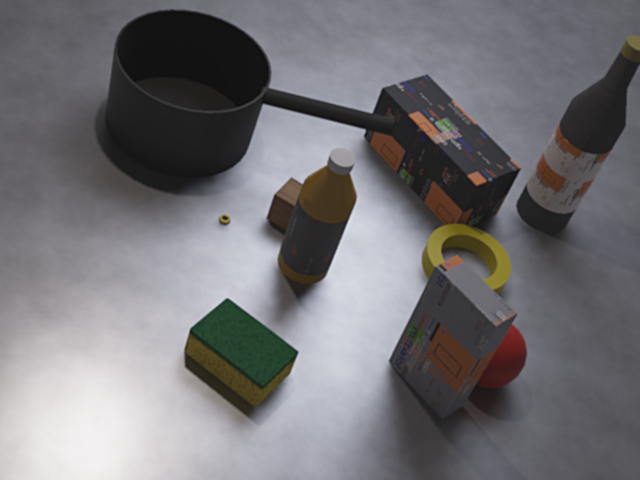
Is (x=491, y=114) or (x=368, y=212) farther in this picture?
(x=491, y=114)

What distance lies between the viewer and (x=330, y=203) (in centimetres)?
133.0

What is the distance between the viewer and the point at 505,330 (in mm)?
1249

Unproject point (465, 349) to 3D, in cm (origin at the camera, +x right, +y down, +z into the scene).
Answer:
(15.7, 11.8, 126.4)

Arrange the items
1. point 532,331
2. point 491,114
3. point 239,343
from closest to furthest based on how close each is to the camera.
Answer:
point 239,343 → point 532,331 → point 491,114

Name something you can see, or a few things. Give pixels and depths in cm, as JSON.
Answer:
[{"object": "box", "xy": [451, 336], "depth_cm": 127.4}]

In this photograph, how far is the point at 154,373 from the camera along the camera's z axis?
1.277 meters

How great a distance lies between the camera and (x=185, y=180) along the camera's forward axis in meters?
1.490

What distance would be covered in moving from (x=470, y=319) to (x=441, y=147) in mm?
345

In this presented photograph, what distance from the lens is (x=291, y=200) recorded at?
144.8 cm

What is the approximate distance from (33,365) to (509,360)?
0.528m

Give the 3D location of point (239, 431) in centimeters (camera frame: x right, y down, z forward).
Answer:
(-8.6, 20.5, 125.5)

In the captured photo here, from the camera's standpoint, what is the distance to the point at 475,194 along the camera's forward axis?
1.504 meters

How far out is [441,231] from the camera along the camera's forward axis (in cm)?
151.3

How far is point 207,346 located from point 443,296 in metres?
0.261

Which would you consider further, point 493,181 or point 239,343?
point 493,181

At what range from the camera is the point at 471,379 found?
1298 millimetres

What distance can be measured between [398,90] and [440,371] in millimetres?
441
